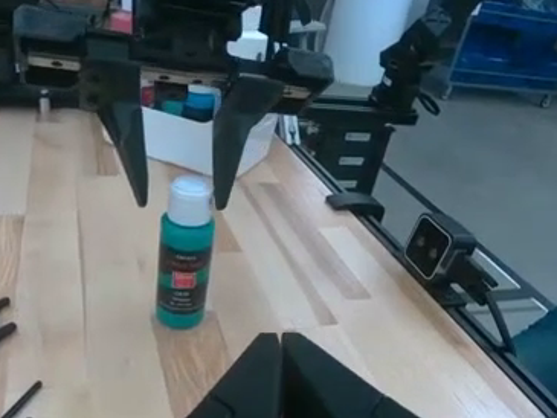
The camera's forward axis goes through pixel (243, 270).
1. Please state where the teal paint bottle is relative to the camera as three numbers (x, y, z) in cm, using axes x right, y down, z forward.
[-3.3, -2.0, 29.4]
